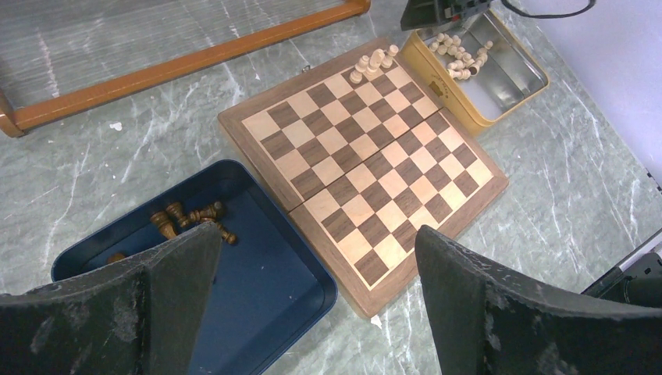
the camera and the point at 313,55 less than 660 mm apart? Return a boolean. True
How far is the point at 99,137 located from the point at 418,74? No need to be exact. Approximately 43 cm.
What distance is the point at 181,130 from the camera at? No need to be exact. Its depth is about 40 cm.
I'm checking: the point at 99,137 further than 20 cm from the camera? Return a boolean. True
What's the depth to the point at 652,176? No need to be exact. 62 cm from the camera.
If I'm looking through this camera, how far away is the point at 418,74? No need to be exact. The depth is 50 cm.
